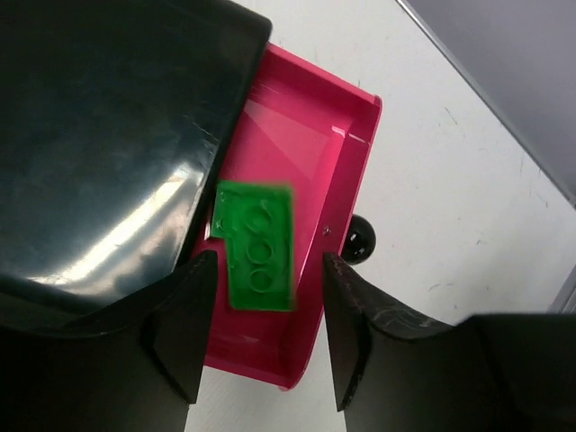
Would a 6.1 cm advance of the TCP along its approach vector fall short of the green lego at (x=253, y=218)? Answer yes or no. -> no
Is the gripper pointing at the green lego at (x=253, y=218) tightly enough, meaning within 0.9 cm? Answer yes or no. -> no
